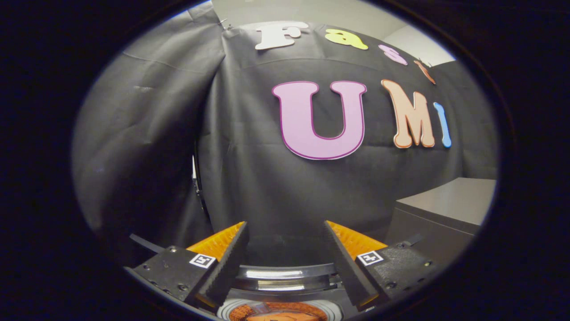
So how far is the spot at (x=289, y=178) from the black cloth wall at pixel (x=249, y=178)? approximately 9.4 cm
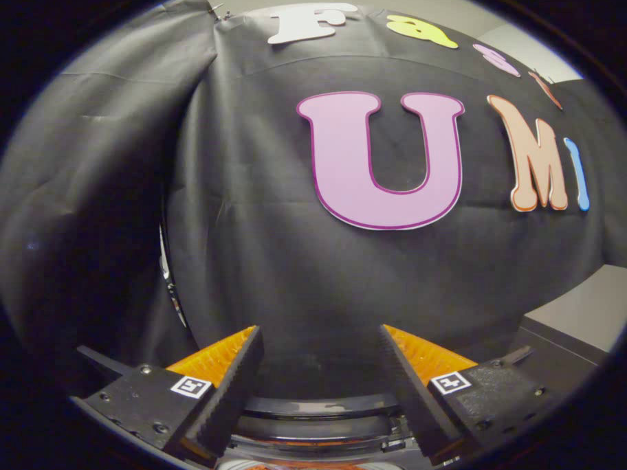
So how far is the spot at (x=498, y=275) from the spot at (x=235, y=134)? approximately 53.4 cm
